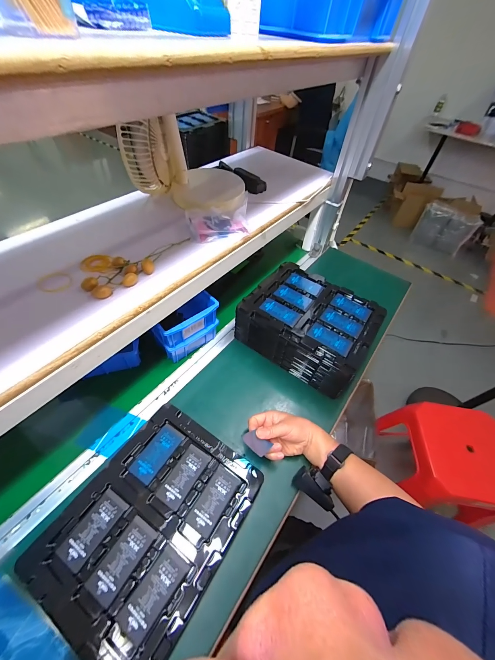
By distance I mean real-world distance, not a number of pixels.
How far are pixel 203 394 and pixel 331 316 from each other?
323 mm

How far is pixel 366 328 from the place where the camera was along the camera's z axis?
0.549 m

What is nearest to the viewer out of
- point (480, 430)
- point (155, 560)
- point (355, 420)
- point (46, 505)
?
point (155, 560)

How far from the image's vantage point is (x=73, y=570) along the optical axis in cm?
33.4

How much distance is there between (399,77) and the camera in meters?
0.540

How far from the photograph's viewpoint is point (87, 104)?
8.52 inches

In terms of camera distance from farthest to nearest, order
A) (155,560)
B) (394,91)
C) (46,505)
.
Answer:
(394,91)
(46,505)
(155,560)

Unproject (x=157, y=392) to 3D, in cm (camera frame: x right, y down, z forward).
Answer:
(-19.0, 13.2, 54.5)

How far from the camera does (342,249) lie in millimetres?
2358

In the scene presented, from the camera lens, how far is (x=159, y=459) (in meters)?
0.421

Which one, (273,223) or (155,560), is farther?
(273,223)

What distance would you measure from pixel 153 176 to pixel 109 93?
1.064 feet

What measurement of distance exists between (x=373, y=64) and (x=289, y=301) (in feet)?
1.710

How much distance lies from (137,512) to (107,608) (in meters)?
0.096

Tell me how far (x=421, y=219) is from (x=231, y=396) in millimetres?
2532

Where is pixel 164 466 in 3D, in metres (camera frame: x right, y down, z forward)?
(-0.133, 0.218, 0.414)

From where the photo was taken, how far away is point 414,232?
232.4 centimetres

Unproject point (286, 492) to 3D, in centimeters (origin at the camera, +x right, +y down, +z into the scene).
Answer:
(6.7, 28.1, 44.8)

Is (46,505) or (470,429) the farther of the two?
(470,429)

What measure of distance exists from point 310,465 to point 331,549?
0.788 feet

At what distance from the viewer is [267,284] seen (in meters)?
0.610

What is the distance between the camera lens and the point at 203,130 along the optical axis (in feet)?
2.517

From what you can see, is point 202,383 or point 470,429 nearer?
point 202,383
